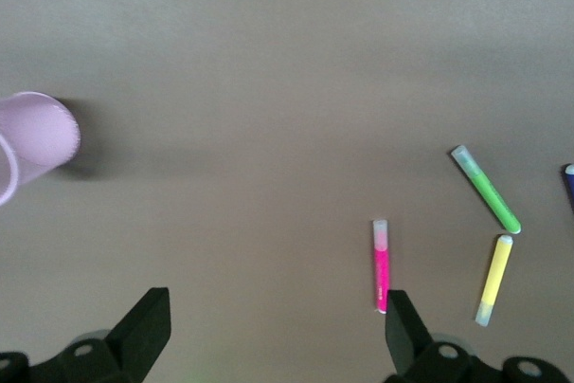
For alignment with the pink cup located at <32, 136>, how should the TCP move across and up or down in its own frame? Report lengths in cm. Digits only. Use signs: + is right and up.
(-23.2, 8.1)
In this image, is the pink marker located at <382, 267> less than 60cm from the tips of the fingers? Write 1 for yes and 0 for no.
1
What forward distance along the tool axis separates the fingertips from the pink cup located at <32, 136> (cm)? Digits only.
17.0
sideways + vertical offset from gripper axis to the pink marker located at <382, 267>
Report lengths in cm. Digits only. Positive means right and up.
(10.9, -7.8)
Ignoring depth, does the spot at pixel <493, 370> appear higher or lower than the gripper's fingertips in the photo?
lower
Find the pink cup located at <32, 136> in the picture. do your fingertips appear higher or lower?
lower
